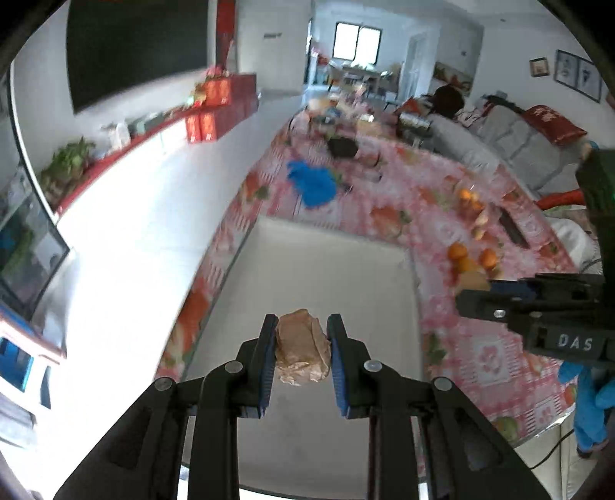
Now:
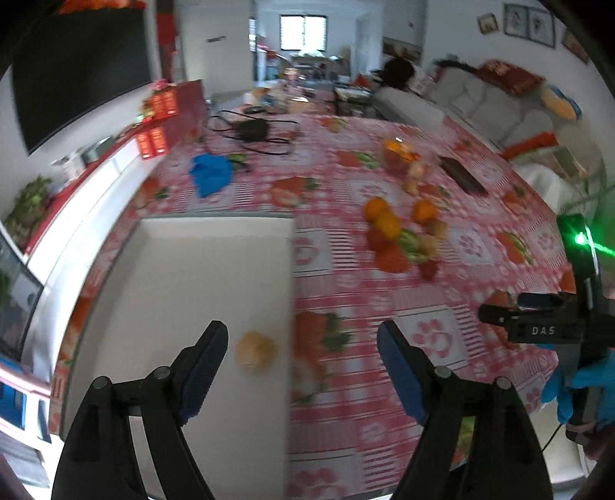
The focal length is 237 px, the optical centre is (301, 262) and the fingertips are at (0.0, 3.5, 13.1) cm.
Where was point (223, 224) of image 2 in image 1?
[345, 243]
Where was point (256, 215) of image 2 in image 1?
[375, 242]
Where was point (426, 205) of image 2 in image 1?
[492, 254]
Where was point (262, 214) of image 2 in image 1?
[376, 240]
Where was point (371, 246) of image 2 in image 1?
[454, 282]
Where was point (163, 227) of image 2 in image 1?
[280, 231]
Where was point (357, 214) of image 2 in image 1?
[442, 252]
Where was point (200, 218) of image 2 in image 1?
[322, 233]
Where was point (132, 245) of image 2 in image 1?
[248, 243]
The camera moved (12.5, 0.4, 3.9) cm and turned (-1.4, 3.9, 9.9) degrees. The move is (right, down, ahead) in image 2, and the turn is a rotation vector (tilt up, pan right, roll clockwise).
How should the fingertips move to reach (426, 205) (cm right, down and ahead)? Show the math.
Same point in image 1: (492, 254)
Lens distortion: too large to triangulate
Depth by eye ≈ 29.1 cm
Right of the camera ≈ 17.6 cm
Down from the camera ≈ -8.0 cm
From the fingertips = (right, down, depth) - fingertips = (17.6, -8.0, 29.1) - (0.0, 3.5, 13.1) = (17.6, -11.5, 16.0) cm
Would closing now pinch that exact spot? no
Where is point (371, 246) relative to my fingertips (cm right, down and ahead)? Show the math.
Same point in image 1: (454, 282)
Lens distortion: too large to triangulate
Depth by eye ≈ 27.6 cm
Right of the camera ≈ 8.4 cm
Down from the camera ≈ -1.9 cm
From the fingertips = (right, down, depth) - fingertips = (8.4, -1.9, 27.6) - (0.0, 3.5, 13.1) = (8.4, -5.4, 14.5) cm
Would closing now pinch that exact spot? no
